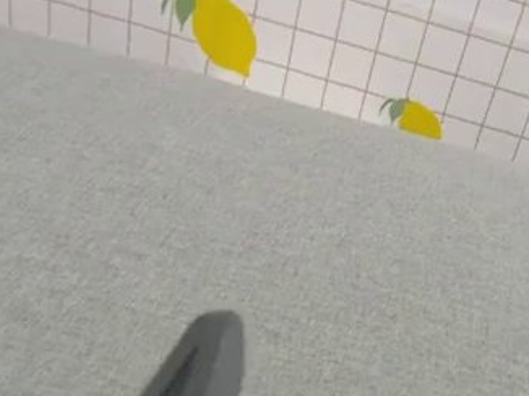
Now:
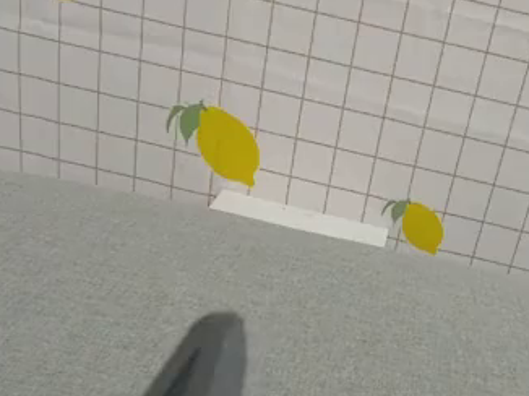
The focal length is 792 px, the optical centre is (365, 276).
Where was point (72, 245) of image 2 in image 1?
[58, 96]
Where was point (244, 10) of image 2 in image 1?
out of view
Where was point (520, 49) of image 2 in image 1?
out of view
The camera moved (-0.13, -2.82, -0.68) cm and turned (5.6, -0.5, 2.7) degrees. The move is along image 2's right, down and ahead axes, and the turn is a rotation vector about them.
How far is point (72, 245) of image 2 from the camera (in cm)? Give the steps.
Match in image 1: (58, 96)
Lens distortion: small
With the camera's turn undone = (58, 96) rotated by (-5.6, 0.5, -2.7) degrees = (65, 190)
Parallax in y = 190 - 245 = -55 px
Pixels from centre = 190 - 276 = -86 px
Depth = (focal length * move down - pixels from centre * move ahead) / parallax = (792 * (-2.82) - (-86) * (-0.68)) / (-55) = (-2233.44 - 58.48) / (-55) = -2291.92 / (-55) = 41.7 cm
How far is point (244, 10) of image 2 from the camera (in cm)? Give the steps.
Match in image 1: out of view, so can't triangulate
Depth ≈ 89.4 cm
